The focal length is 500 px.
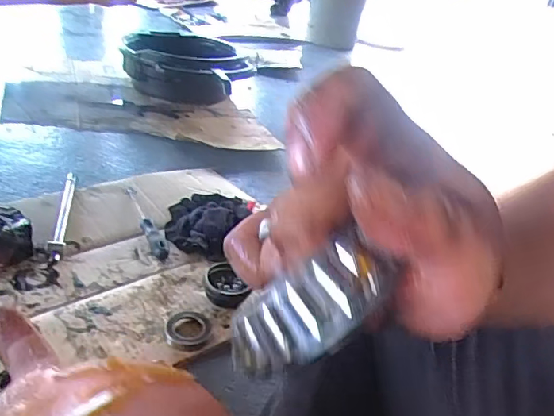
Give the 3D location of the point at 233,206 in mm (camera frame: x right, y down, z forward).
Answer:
(-81, -4, 937)

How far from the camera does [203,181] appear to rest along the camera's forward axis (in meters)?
1.03

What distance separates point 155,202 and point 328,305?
2.722ft

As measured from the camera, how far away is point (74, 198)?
2.880 feet

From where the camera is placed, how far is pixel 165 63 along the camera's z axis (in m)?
1.33

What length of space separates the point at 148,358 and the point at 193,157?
0.60 m

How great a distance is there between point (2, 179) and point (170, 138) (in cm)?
38.8

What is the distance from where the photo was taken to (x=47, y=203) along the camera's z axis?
86.2cm

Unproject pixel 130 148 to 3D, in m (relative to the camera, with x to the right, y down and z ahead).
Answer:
(-0.341, -0.140, 1.159)

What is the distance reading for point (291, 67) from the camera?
1907 mm

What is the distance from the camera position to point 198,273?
2.566 feet

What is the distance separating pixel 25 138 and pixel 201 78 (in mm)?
475

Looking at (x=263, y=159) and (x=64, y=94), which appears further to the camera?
(x=64, y=94)

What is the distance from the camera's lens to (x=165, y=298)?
72.4 cm

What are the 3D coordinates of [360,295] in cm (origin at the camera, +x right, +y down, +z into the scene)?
(2.5, 2.7, 15.1)

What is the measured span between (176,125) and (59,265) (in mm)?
643

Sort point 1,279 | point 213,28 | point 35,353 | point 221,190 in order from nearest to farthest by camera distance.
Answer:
point 35,353, point 1,279, point 221,190, point 213,28

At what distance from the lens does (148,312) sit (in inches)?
27.27

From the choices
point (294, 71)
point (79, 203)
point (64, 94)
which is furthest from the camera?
point (294, 71)

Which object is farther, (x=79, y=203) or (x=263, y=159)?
(x=263, y=159)

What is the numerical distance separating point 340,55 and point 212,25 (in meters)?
0.68

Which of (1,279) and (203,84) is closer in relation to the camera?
(1,279)

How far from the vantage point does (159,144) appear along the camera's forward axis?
1189 mm
